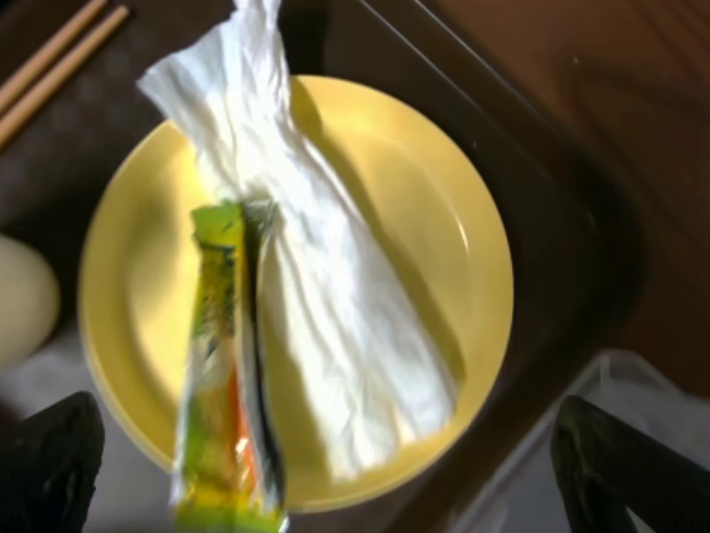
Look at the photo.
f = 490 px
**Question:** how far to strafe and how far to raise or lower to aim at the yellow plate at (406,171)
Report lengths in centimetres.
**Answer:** Slide 3.9 cm right and 1.5 cm up.

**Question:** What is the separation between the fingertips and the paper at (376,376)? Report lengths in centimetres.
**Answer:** The gap is 11.7 cm.

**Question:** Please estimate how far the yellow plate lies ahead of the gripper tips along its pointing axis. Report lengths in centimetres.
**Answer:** 15.2 cm ahead.

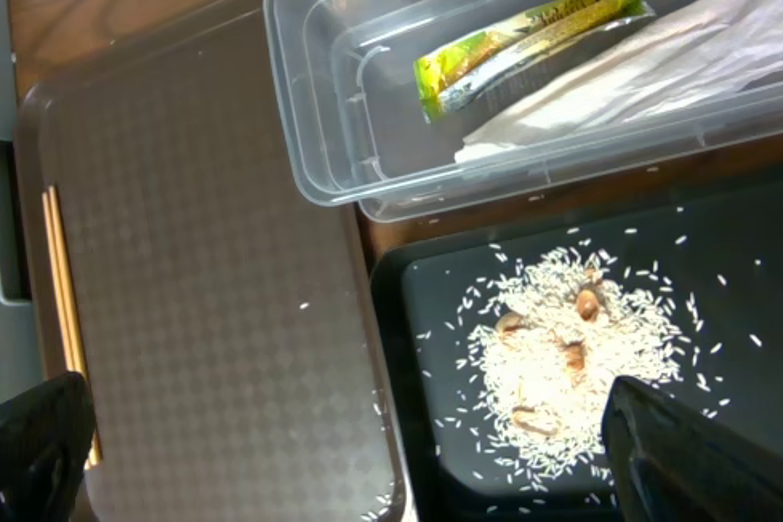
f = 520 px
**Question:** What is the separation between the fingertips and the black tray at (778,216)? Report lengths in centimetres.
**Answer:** The gap is 30.1 cm.

